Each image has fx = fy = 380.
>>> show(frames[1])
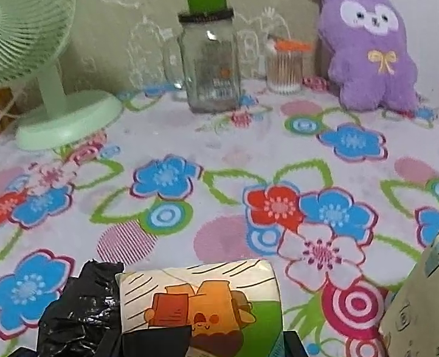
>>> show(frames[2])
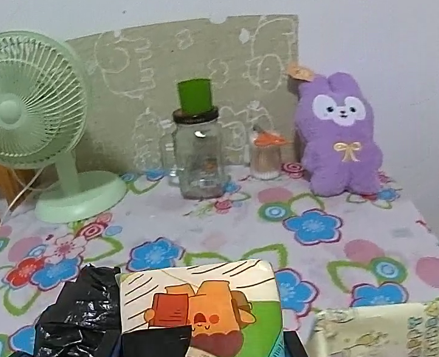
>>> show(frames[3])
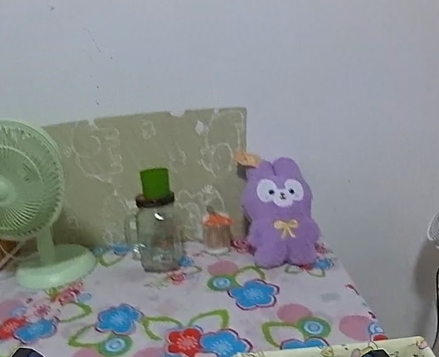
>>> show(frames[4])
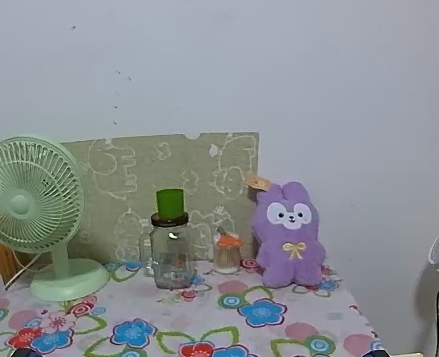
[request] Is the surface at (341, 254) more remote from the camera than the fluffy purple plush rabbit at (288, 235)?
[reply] yes
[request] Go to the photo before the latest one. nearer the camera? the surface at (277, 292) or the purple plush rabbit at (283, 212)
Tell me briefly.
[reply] The surface at (277, 292) sits closer.
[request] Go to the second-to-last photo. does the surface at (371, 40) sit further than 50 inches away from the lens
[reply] no
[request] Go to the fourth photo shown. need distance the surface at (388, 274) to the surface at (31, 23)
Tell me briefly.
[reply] Around 40.9 inches.
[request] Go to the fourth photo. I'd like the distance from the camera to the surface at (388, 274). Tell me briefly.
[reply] Looks like 33.9 inches.
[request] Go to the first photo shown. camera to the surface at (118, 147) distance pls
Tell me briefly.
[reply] Somewhere near 17.9 inches.
